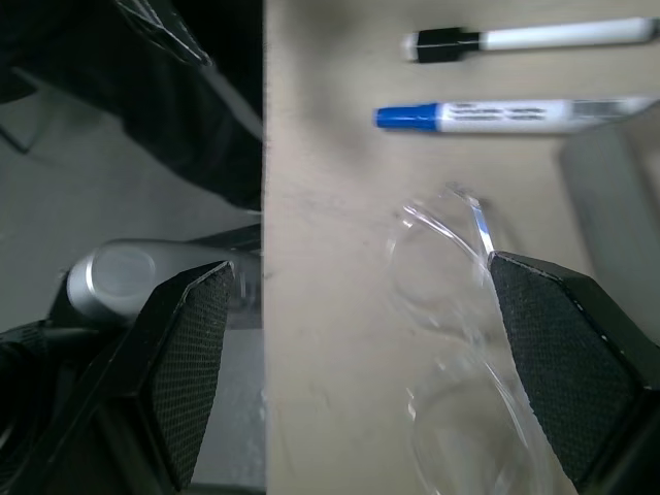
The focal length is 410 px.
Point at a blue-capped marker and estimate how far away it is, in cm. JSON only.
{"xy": [519, 116], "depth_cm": 17.4}
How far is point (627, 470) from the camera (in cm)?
6.1
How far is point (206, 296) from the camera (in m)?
0.086
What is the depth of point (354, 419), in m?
0.159
